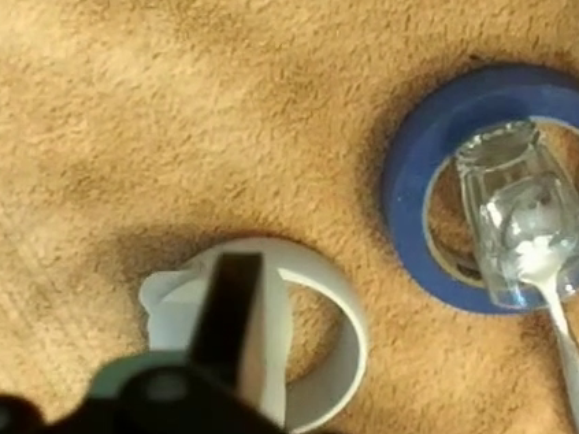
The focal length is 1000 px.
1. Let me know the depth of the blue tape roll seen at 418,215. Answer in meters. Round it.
Around 0.41 m.
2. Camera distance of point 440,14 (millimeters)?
Roughly 396 mm from the viewpoint.
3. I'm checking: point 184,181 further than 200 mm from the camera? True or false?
True.
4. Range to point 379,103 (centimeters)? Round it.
It's about 41 cm away.
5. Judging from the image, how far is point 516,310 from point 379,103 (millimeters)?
Estimated: 115 mm.
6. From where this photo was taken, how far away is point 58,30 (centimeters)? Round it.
38 cm or so.
